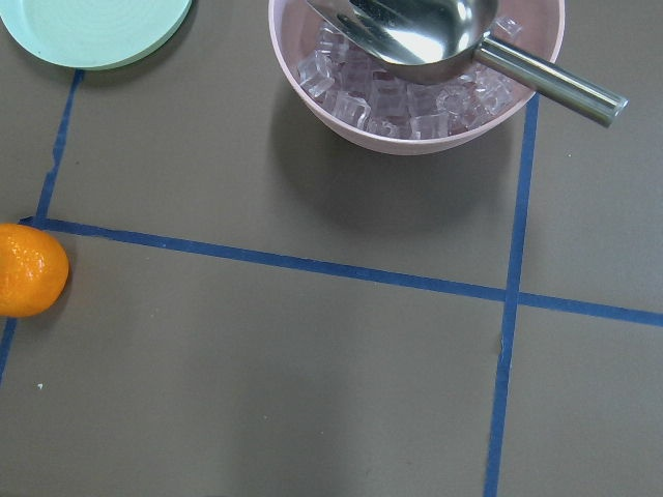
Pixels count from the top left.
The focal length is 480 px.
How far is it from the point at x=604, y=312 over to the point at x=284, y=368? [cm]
25.9
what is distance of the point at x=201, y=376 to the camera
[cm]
38.6
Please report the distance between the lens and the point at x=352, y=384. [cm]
38.0
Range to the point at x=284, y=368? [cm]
38.5
